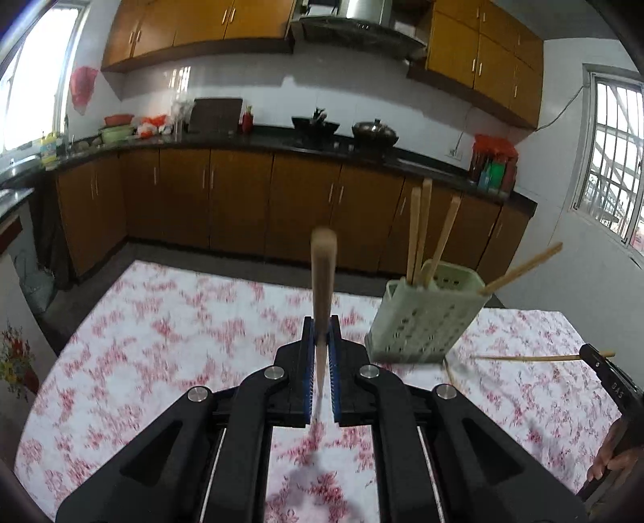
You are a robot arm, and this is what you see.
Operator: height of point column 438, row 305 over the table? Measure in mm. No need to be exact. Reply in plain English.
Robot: It's 120mm up.
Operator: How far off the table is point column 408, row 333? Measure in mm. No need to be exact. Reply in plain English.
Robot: Its height is 66mm.
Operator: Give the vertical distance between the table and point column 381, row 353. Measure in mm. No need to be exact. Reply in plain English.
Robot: Its height is 19mm.
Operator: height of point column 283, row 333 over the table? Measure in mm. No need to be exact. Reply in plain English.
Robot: It's 0mm up.
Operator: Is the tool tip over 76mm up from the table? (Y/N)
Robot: Y.
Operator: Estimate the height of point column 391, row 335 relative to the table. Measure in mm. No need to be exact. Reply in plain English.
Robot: It's 58mm up.
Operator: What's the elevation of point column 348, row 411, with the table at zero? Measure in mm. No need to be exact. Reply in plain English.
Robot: Its height is 205mm.
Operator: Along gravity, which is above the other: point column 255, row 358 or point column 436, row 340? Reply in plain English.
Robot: It's point column 436, row 340.
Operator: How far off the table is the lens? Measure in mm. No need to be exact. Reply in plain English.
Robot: The camera is at 275mm.
